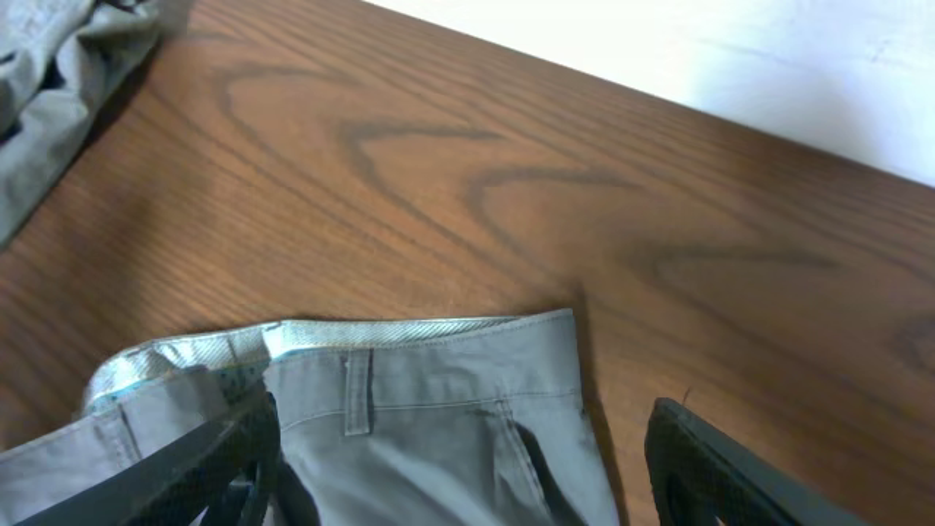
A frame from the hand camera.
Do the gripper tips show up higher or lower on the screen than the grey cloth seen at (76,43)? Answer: Lower
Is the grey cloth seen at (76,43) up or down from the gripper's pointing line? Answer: Up
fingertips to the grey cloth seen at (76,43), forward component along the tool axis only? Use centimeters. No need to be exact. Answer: 26cm
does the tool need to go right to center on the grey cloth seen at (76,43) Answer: No
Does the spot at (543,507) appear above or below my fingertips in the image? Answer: Below
